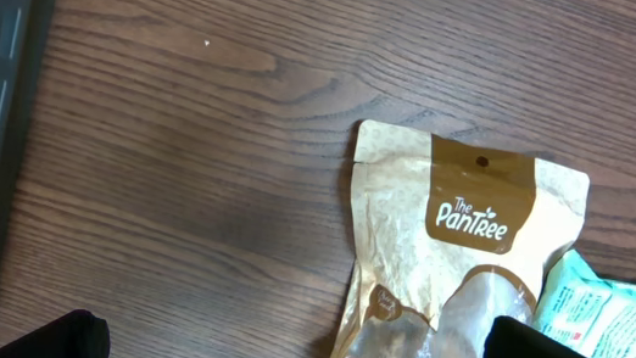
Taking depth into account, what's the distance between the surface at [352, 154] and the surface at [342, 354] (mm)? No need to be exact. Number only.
124

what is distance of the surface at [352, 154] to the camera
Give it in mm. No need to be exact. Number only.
255

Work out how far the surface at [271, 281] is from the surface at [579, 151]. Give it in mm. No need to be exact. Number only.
216

